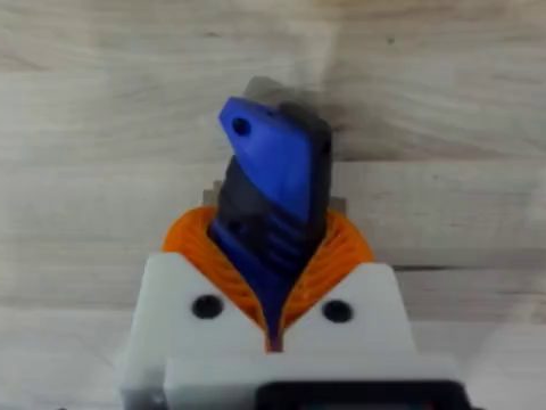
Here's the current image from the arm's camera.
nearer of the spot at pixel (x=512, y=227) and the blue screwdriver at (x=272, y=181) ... The blue screwdriver at (x=272, y=181)
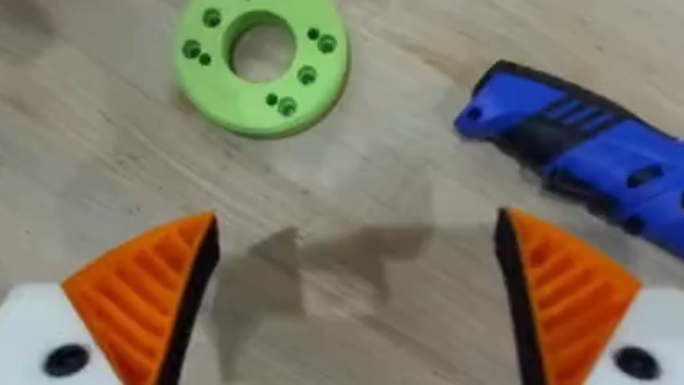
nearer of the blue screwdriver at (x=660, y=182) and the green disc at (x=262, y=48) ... The blue screwdriver
